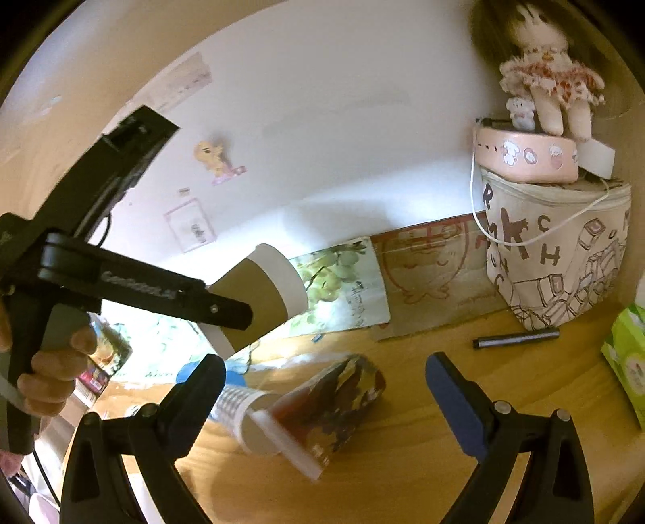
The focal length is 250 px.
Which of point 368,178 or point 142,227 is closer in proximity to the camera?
point 368,178

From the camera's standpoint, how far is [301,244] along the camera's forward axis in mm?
326

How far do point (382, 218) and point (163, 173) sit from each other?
1.012 ft

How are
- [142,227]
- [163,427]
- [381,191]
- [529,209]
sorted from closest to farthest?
[163,427]
[529,209]
[381,191]
[142,227]

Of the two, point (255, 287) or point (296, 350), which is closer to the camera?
point (255, 287)

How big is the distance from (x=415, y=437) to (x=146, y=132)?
30.3cm

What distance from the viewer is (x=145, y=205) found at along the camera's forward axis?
0.973 ft

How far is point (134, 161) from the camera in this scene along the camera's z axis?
86 millimetres

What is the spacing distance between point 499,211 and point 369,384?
0.222m

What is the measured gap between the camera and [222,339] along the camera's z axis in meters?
0.163

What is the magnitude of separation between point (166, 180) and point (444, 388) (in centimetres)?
38.2

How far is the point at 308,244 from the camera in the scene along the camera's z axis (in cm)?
32.7

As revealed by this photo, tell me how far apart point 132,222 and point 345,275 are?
36.1 centimetres

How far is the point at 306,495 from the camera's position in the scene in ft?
0.564

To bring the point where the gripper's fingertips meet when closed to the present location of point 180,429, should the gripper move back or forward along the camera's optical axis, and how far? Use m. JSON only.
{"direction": "back", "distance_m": 0.065}

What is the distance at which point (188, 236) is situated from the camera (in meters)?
0.326

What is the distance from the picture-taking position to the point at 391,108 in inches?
8.72

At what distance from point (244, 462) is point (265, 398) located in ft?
0.336

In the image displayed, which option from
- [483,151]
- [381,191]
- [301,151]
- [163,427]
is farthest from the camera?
[381,191]

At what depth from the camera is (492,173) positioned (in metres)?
0.201

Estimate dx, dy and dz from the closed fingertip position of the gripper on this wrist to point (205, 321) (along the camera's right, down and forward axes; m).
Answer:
(-0.071, -0.015, 0.002)

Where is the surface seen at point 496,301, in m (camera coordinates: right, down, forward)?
(0.223, 0.022, 0.274)

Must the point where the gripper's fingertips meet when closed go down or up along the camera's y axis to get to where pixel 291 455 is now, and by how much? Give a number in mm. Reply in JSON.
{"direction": "down", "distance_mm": 86}

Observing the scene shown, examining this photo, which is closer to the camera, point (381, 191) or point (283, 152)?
point (283, 152)

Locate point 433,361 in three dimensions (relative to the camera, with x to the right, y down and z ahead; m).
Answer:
(0.047, 0.034, 0.100)

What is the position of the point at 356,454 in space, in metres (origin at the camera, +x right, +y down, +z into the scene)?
(0.028, 0.162, 0.196)

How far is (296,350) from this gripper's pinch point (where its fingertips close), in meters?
0.225
